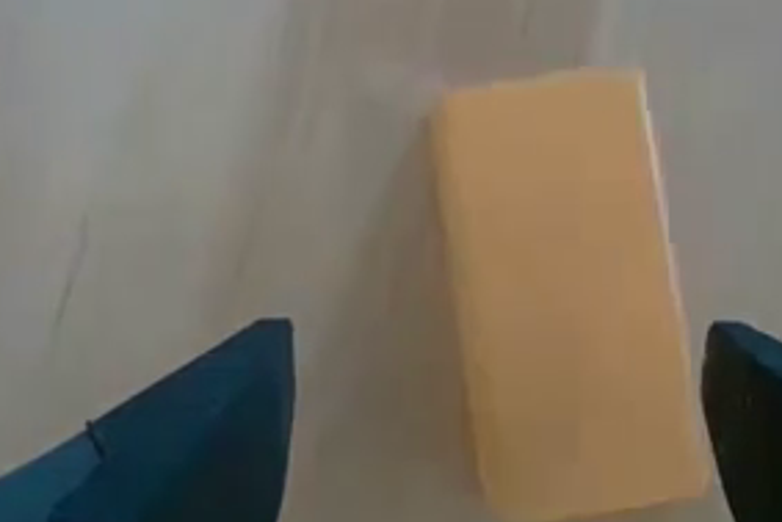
Not the length, the width: how wide is the orange block?
3.3cm.
Estimate the actual length of the orange block.
6.4cm.
